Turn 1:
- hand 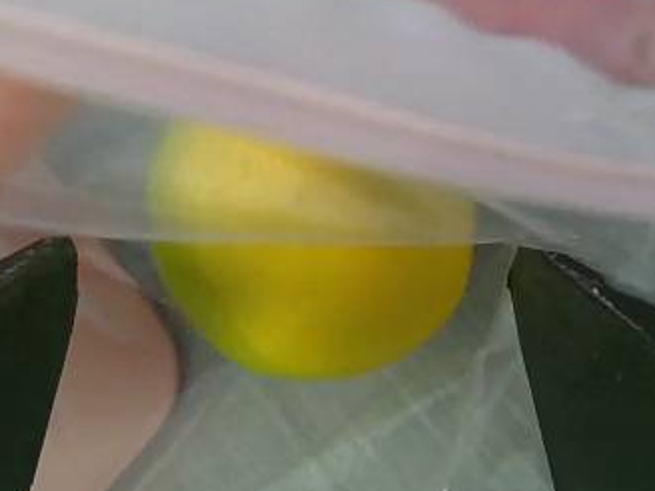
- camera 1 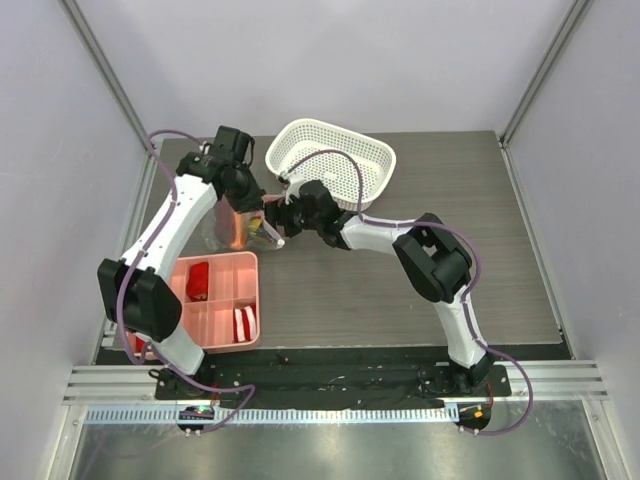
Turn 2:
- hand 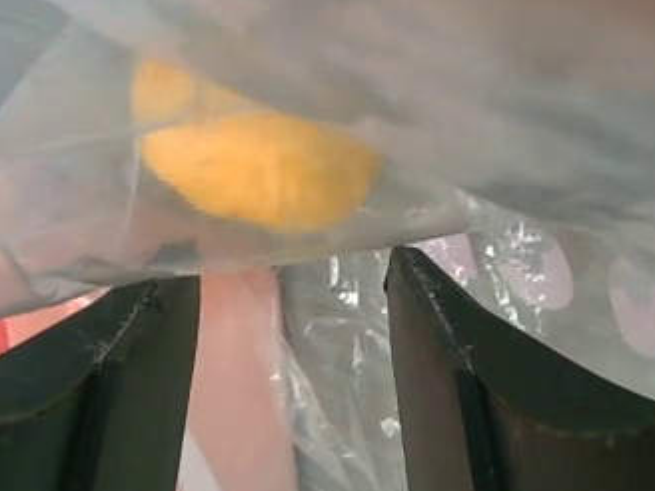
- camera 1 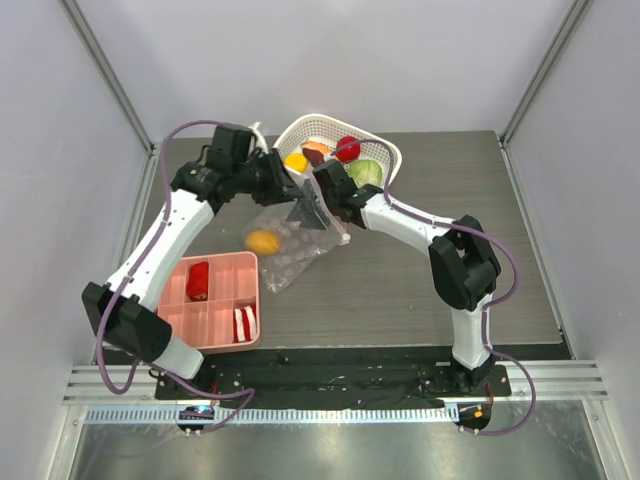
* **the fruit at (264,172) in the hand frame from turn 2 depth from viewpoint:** 23.9 centimetres
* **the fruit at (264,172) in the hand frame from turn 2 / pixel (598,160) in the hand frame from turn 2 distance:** 9.7 centimetres
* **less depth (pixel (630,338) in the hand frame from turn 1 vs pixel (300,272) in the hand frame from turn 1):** pixel (630,338) in the hand frame from turn 1
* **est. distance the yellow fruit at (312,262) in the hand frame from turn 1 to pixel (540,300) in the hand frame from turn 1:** 4.2 centimetres
